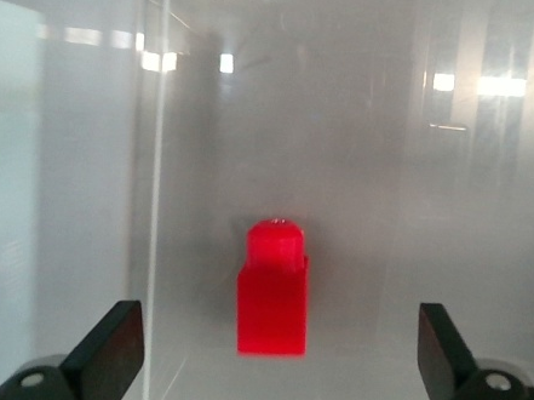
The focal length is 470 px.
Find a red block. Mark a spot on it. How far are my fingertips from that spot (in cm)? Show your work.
Where the fingertips would meet: pixel (280, 330), depth ≈ 16.4 cm
Red block: pixel (273, 280), depth ≈ 20.5 cm
Forward = object depth − fingertip depth = 20.5 − 16.4 = 4.1 cm
Right of the fingertips ≈ -0.6 cm
Down from the fingertips ≈ -0.7 cm
Distance = √(forward² + right² + down²) = √(4.1² + (-0.6)² + (-0.7)²) = 4.2 cm
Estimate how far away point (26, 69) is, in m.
0.24
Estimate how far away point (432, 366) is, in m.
0.13
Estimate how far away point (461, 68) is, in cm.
23.0
